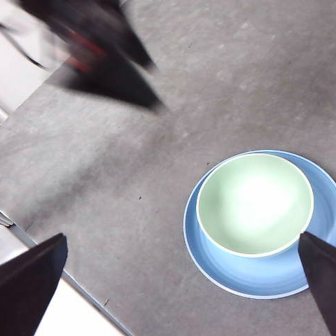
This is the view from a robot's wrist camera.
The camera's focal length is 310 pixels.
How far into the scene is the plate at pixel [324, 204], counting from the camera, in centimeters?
~38.5 centimeters
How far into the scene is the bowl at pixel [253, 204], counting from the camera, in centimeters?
~42.3 centimeters
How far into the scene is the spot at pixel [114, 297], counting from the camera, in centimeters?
~43.0 centimeters
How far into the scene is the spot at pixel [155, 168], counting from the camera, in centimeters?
~52.8 centimeters
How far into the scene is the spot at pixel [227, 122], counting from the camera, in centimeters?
~52.6 centimeters
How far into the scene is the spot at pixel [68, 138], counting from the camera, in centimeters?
~65.8 centimeters
